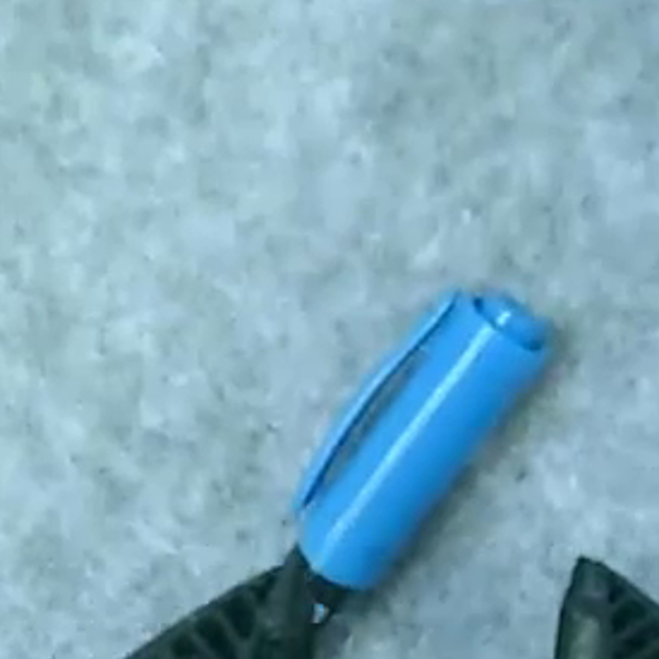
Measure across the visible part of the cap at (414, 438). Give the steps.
True size ≈ 1.6 cm
Edge pixels: (358, 394), (461, 474)
Size in the image = sqrt((461 - 358)^2 + (474 - 394)^2) = 130 px
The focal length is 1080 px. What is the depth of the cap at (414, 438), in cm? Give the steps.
Distance = focal length * true size / size in the image = 1080 * 1.6 / 130 = 13.3 cm
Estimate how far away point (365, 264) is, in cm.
13.4
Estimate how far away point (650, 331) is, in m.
0.132
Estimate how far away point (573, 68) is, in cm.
12.4
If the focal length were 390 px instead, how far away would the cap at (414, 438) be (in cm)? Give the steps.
Distance = focal length * true size / size in the image = 390 * 1.6 / 130 = 4.8 cm
